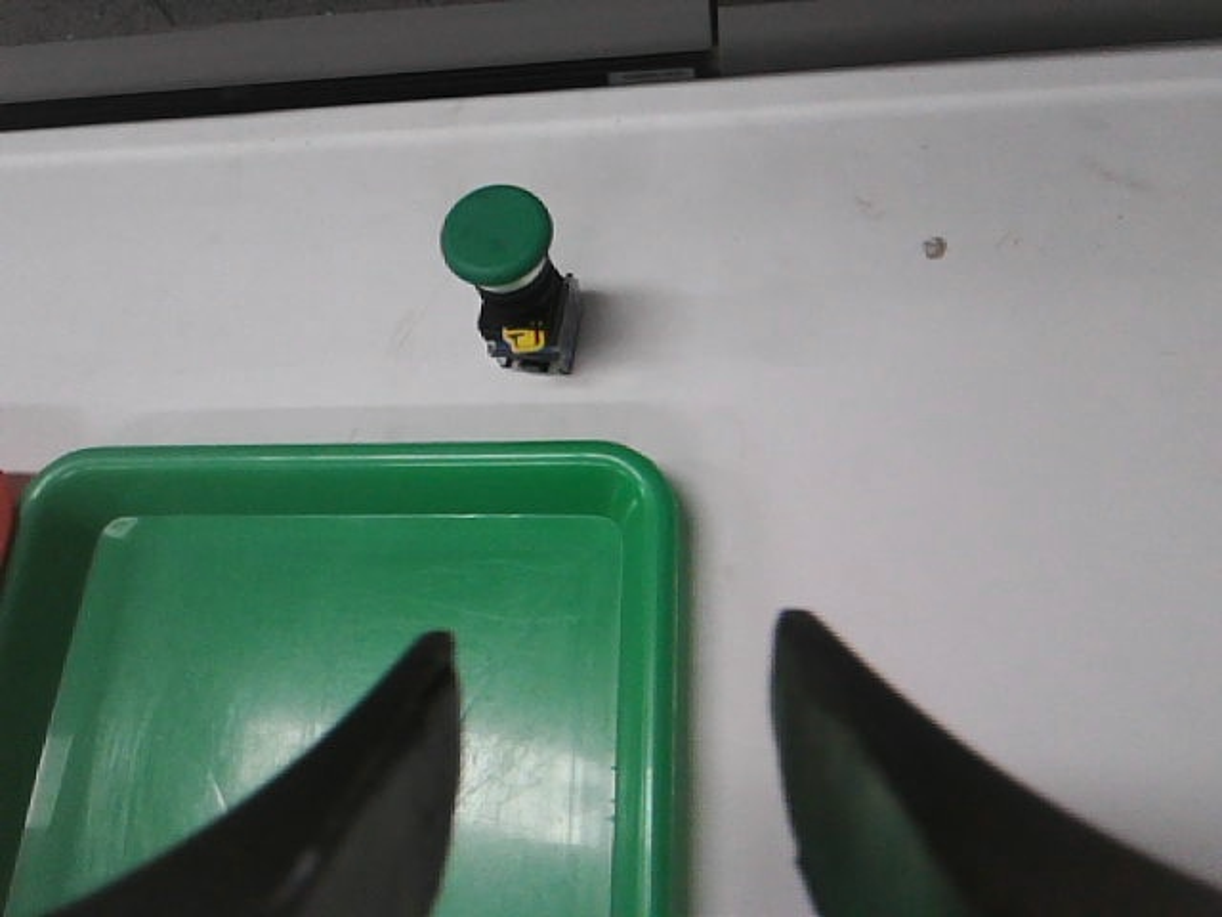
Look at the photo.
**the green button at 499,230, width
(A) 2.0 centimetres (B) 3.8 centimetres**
B

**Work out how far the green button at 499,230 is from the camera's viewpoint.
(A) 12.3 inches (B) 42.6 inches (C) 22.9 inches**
A

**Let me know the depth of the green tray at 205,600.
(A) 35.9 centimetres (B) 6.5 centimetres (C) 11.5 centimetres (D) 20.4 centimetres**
A

